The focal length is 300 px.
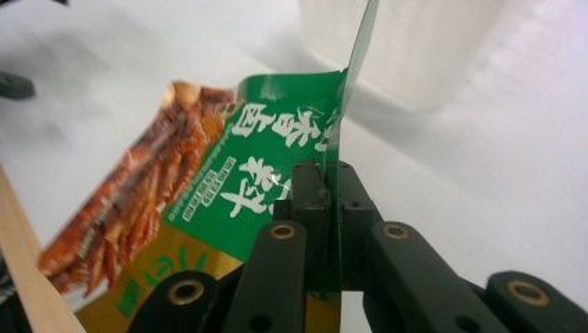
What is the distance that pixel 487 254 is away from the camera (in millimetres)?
163

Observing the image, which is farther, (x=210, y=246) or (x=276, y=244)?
(x=210, y=246)

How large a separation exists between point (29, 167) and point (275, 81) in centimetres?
19.5

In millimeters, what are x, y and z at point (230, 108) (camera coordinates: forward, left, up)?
(222, 46, 42)

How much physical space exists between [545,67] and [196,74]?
26.8 cm

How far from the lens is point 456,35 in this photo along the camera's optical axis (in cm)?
16.6

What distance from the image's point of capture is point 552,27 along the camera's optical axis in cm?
23.6

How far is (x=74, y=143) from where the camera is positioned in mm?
231

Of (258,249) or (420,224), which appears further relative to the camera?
(420,224)

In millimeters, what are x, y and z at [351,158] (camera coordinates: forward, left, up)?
(198, -38, 5)

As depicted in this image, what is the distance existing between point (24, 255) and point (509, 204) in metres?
0.300

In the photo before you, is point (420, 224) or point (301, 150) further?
point (301, 150)

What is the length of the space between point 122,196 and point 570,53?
33.0cm

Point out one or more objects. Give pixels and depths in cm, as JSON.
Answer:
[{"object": "green foil", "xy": [278, 167], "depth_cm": 19.3}]

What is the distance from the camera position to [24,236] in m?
0.197

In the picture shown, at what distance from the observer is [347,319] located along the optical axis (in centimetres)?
15.3

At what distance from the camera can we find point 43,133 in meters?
0.239

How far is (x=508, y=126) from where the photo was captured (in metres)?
0.199
